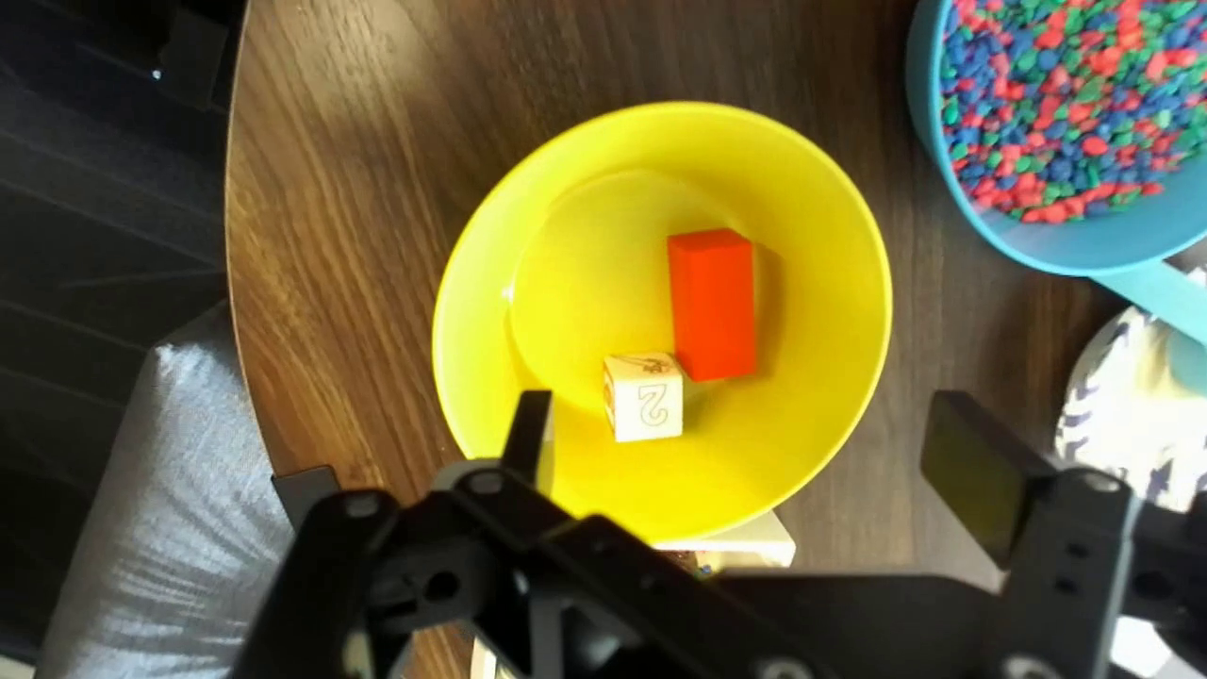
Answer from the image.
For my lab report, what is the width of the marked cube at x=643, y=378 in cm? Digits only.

3.5

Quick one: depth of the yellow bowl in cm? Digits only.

29.4

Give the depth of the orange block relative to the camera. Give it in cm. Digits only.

28.1

